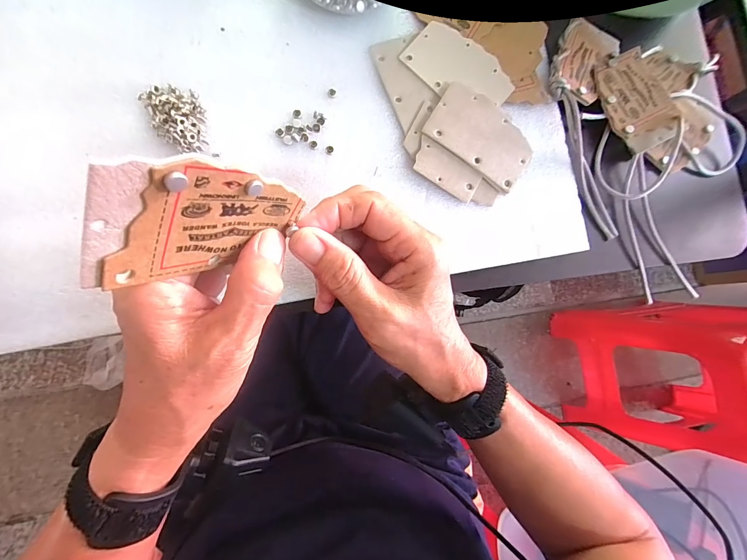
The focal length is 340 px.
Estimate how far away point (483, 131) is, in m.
0.26
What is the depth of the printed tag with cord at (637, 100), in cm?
28.9
